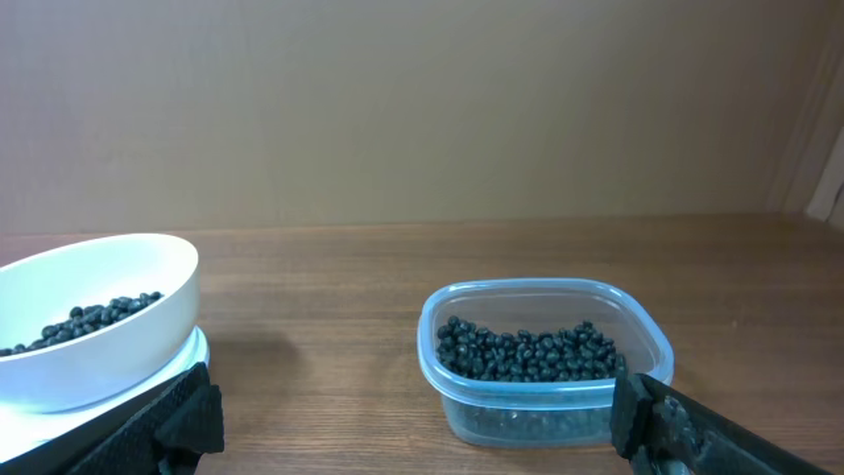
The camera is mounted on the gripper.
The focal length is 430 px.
Question: How far away along the pointing direction is the scale seen at (30, 428) from the gripper fingertips (cm)?
Answer: 12.3 cm

Question: Which side of the fingers is the scale seen at (30, 428) on, and how far over (cm)?
Answer: left 24.9 cm

Question: In the gripper's frame of reference, is the scale seen at (30, 428) up or down from the jaws' axis, and how much (cm)?
Answer: down 15.3 cm

